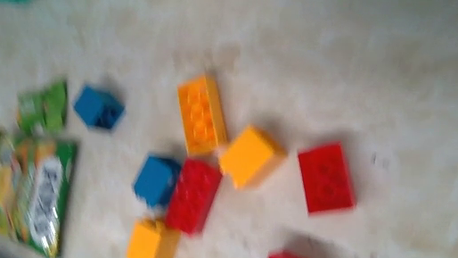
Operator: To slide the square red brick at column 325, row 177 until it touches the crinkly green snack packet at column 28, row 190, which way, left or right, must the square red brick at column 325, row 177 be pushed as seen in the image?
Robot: left
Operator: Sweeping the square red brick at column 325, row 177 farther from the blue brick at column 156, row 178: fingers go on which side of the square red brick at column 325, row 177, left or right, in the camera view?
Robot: left
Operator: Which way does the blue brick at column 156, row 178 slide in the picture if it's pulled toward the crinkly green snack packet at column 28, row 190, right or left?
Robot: left
